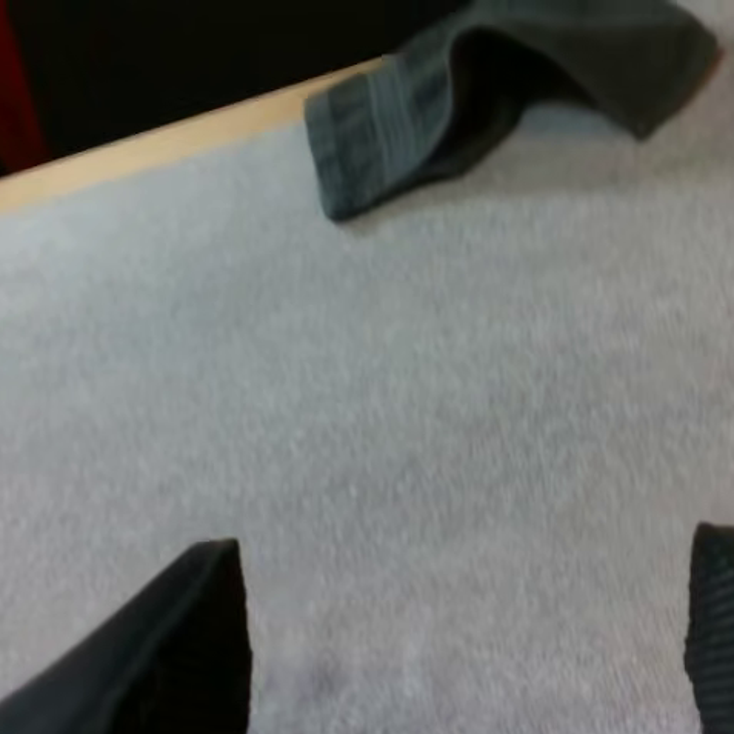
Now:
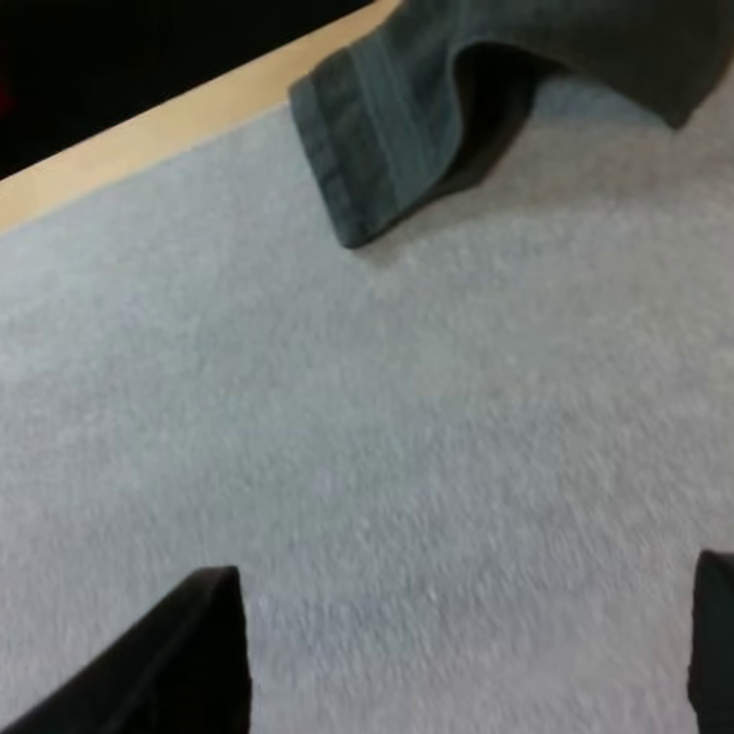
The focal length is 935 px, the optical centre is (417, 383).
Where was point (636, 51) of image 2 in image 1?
[610, 67]
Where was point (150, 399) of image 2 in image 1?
[119, 335]
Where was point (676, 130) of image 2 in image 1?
[640, 141]
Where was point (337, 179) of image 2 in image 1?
[335, 164]
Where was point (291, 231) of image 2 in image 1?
[284, 208]
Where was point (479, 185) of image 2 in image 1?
[461, 178]
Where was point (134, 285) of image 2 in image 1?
[129, 248]
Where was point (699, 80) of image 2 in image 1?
[664, 104]
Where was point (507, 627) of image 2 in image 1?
[419, 523]
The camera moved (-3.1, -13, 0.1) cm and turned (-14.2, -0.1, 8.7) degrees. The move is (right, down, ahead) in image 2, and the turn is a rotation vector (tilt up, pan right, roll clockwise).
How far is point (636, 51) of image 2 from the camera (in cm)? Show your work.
Same point in image 1: (610, 67)
Lens distortion: small
Without the rotation = (610, 67) rotated by (14.2, 0.1, -8.7) degrees = (561, -252)
Shift in y = -252 - 51 = -303 px
Pixels from centre = -252 - 383 = -635 px
Depth = (focal length * move down - pixels from centre * move ahead) / shift = (935 * (-13) - (-635) * 0.1) / (-303) = (-12155 - (-63.5)) / (-303) = -12091.5 / (-303) = 39.9 cm
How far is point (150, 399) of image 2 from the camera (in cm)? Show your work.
Same point in image 1: (119, 335)
Lens distortion: small
Without the rotation = (119, 335) rotated by (14.2, 0.1, -8.7) degrees = (87, 144)
Shift in y = 144 - 399 = -255 px
Pixels from centre = 144 - 383 = -239 px
Depth = (focal length * move down - pixels from centre * move ahead) / shift = (935 * (-13) - (-239) * 0.1) / (-255) = (-12155 - (-23.9)) / (-255) = -12131.1 / (-255) = 47.6 cm
